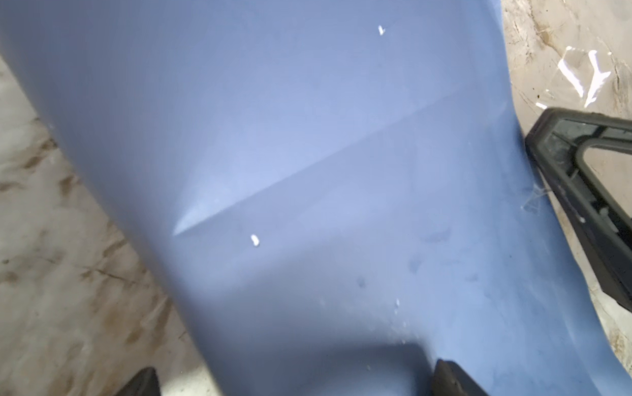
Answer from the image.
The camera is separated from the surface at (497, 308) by 115 mm.
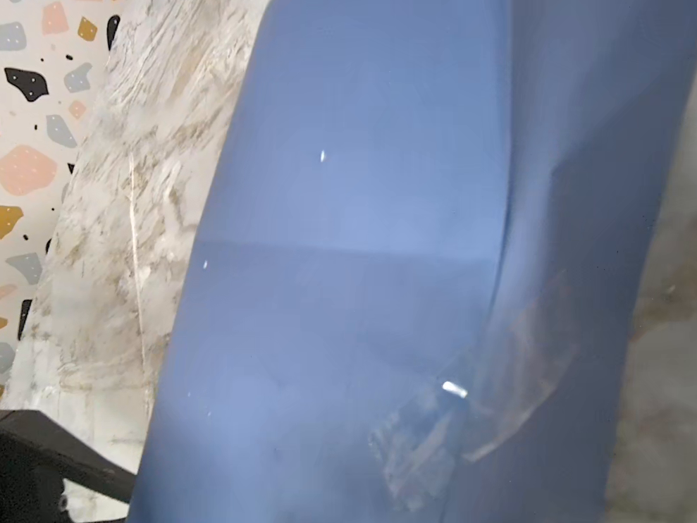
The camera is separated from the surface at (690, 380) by 132 mm.
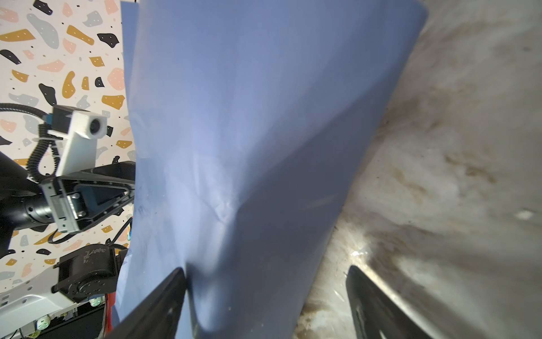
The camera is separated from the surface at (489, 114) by 69 mm.
